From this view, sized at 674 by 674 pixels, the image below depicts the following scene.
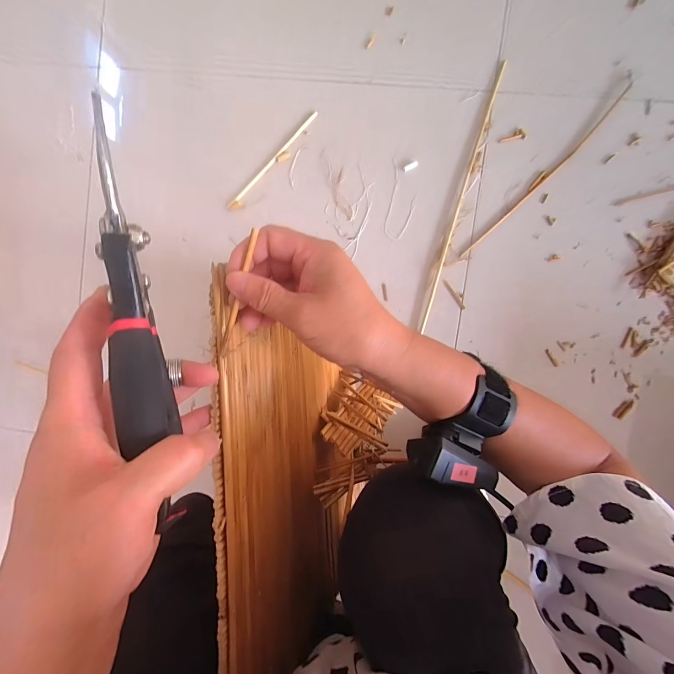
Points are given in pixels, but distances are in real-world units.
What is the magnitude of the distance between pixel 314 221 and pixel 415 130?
0.253 metres

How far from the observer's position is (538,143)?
21.71 inches

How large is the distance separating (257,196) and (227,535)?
0.586m

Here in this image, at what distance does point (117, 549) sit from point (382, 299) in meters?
0.547

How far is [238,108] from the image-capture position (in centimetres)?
60.1

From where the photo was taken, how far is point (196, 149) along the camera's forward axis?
1.987ft

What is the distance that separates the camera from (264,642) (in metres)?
0.277

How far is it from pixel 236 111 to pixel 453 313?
1.905ft

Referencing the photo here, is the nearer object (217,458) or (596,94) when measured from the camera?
(217,458)

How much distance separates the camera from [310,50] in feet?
1.966

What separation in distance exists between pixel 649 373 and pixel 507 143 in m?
0.520

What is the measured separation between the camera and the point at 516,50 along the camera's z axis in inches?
21.84

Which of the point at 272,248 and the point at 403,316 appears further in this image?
the point at 403,316

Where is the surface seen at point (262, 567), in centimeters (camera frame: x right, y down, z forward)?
(-6.5, 20.1, 26.8)

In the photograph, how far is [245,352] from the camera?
23.9cm

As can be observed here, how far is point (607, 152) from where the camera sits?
529mm

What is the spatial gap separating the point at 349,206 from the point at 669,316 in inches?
24.03

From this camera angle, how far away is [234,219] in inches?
24.51

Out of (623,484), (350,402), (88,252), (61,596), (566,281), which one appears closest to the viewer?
(61,596)

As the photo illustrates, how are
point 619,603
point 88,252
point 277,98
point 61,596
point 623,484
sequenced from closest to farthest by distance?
point 61,596, point 619,603, point 623,484, point 277,98, point 88,252

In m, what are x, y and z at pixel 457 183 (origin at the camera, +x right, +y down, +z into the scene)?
(0.224, -0.287, 0.573)

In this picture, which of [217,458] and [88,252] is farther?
[88,252]

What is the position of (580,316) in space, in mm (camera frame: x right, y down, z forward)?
(441, -37, 555)
